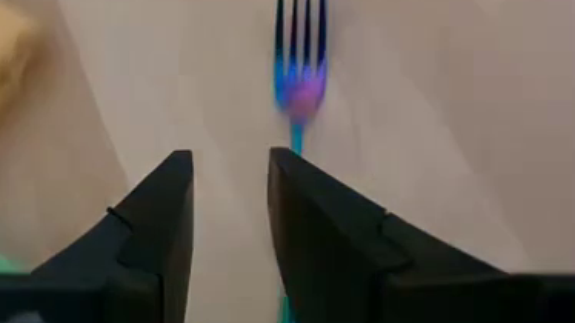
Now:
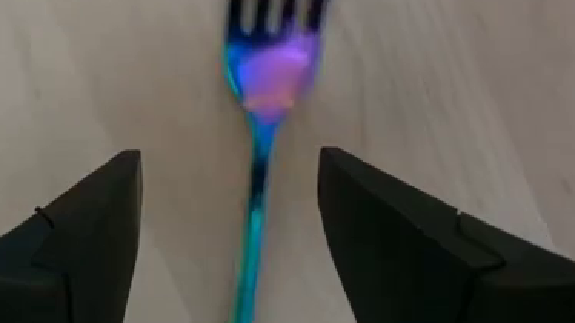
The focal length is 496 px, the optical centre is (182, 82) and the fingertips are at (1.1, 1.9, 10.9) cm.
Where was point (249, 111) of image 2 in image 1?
[288, 115]
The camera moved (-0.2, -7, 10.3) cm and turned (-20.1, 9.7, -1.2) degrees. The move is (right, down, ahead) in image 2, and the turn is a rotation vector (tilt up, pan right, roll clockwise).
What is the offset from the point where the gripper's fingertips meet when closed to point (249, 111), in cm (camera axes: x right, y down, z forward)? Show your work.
Same point in image 1: (288, 115)
Lens distortion: small
Corrected for the turn = (288, 115) rotated by (20.1, -9.7, 1.2) degrees = (205, -61)
Shift in y = -61 − 111 = -172 px
Pixels from centre = -61 − 82 = -143 px
Depth = (focal length × move down − pixels from centre × move ahead) ÷ shift = (496 × (-7) − (-143) × 10.3) ÷ (-172) = (-3472 − (-1472.9)) ÷ (-172) = -1999.1 ÷ (-172) = 11.6 cm
Right of the camera = (x − centre x) × depth ÷ focal length = (249 − 182) × 11.6 ÷ 496 = 1.6 cm
Down from the camera = (y − centre y) × depth ÷ focal length = (111 − 82) × 11.6 ÷ 496 = 0.7 cm
From the fingertips = (right, down, depth) − fingertips = (1.6, 0.7, 11.6) − (1.1, 1.9, 10.9) = (0.5, -1.2, 0.7) cm
Would the fingertips close on that exact spot? maybe
